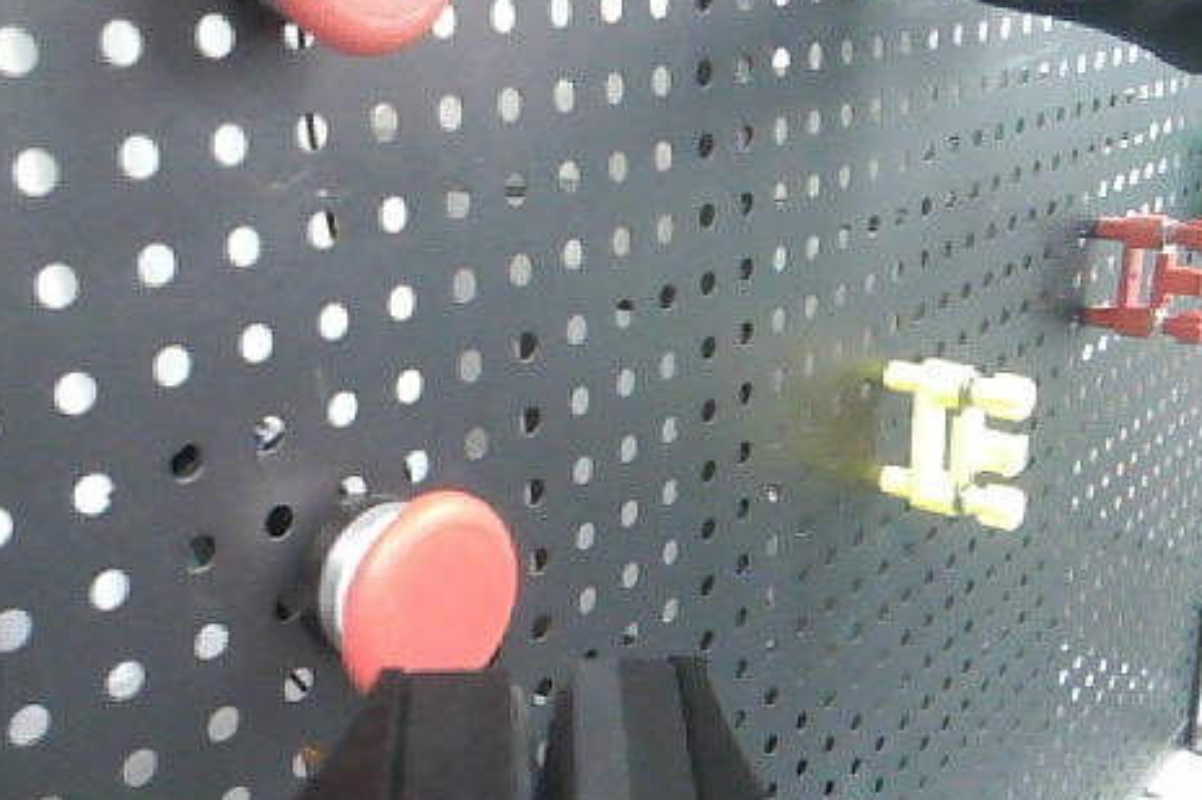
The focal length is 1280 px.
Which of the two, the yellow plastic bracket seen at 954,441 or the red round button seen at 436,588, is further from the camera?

Between the yellow plastic bracket seen at 954,441 and the red round button seen at 436,588, the object deeper in the scene is the yellow plastic bracket.

